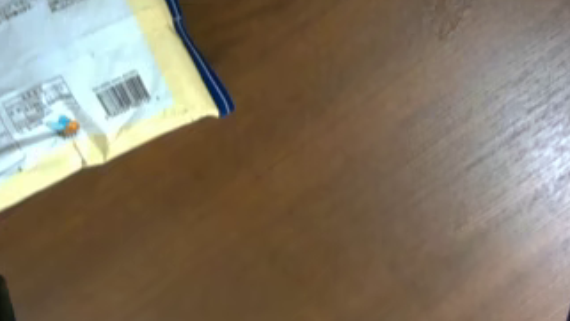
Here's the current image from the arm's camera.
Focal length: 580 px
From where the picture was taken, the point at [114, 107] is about 30.5 centimetres away.
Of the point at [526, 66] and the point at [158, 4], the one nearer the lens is the point at [158, 4].
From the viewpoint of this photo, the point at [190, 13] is 32.3 centimetres away.
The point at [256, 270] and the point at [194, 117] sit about 11.5 centimetres from each other.
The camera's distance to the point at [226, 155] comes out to 35.1 centimetres.
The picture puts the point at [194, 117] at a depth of 31.6 centimetres.
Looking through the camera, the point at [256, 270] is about 37.6 centimetres away.
